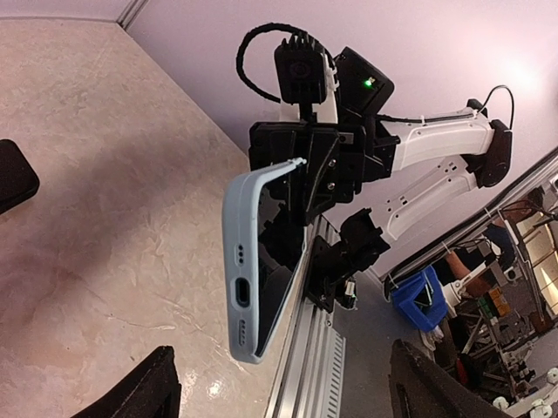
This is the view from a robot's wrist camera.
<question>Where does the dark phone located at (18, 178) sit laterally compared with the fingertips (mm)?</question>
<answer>Left: 258 mm</answer>
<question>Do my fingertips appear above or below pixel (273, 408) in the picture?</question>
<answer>Above</answer>
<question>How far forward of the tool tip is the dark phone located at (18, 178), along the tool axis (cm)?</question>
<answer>15.6 cm</answer>
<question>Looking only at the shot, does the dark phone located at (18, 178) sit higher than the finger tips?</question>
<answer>Yes</answer>
